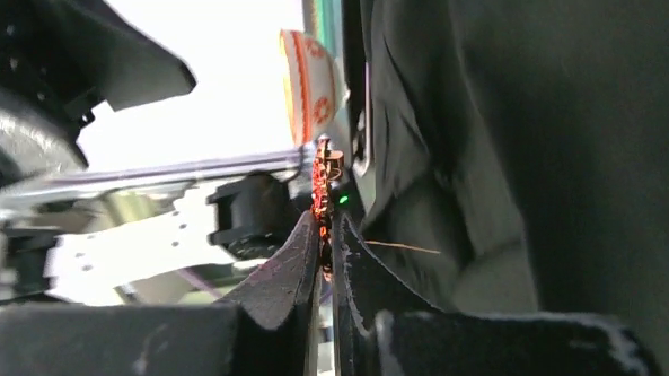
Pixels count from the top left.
Input: How far in front of the end effector tip, along its axis, is the fabric @ 520,63?
Output: 4.1 centimetres
Input: How far in front of the end effector tip, along its axis, is the brooch @ 324,174?
Output: 0.5 centimetres
Input: Sideways, where's the brooch @ 324,174 compared to the fingertips?
Output: Left by 0.1 centimetres
Input: Which side of the fingers is the fabric @ 520,63 on, and how far over?
Output: Right by 6.6 centimetres
